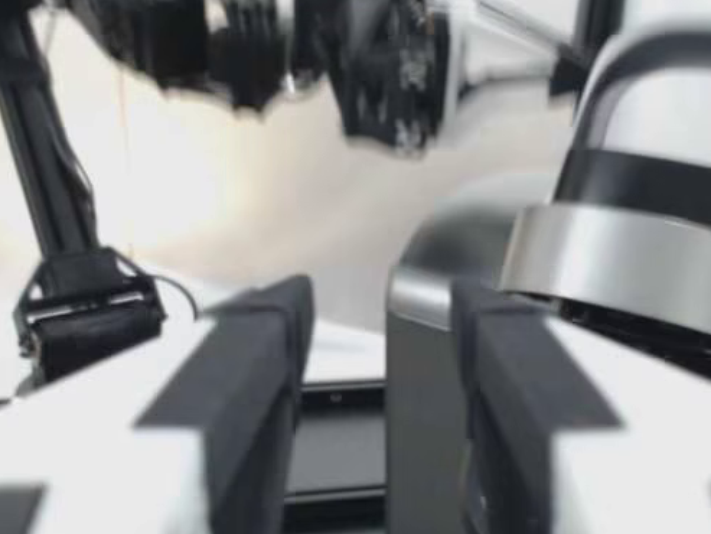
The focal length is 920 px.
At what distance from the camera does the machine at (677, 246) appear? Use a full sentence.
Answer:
The z-distance from the camera to the machine at (677, 246) is 27.6 cm.
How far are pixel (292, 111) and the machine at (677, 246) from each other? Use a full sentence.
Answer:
A string stretched from pixel (292, 111) to the machine at (677, 246) would measure 66.5 cm.
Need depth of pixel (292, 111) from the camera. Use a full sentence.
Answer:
Measured from the camera, pixel (292, 111) is 90.5 cm away.
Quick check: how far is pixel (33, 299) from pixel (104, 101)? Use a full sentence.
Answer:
A straight line from pixel (33, 299) to pixel (104, 101) would be 36.8 cm long.
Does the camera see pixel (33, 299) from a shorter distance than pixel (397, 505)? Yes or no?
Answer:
no
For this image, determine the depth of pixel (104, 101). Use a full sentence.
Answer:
Pixel (104, 101) appears at a camera distance of 91.9 cm.
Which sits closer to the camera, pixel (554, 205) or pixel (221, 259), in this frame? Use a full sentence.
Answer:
Depth-wise, of pixel (554, 205) and pixel (221, 259), the nearer is pixel (554, 205).
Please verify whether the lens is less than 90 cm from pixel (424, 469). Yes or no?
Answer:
yes
